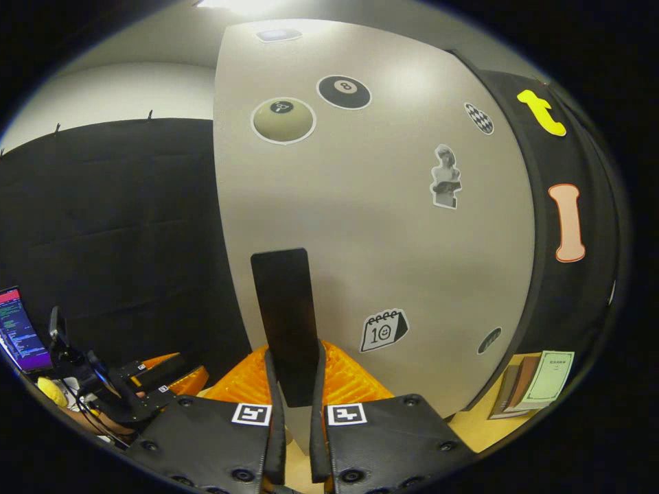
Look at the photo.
Operator: what is distance of the spot at pixel 311,364 to the camera
Robot: 11.3 cm.
Operator: How far does the camera sit from the spot at pixel 328,219?
Robot: 14.8 cm.
Operator: Estimate the distance between the camera and the spot at pixel 309,186.
Robot: 14.3 cm.
Operator: In this picture, how far from the camera is the spot at pixel 337,187?
Robot: 14.8 cm.
Operator: How far is the spot at pixel 328,219 from the spot at pixel 309,186?
Robot: 2.9 cm.
Operator: In this image, which is closer: the spot at pixel 306,301 or the spot at pixel 345,127?
Robot: The spot at pixel 306,301.
Operator: Find the distance between the spot at pixel 292,284 and the camera.
Robot: 11.0 cm.
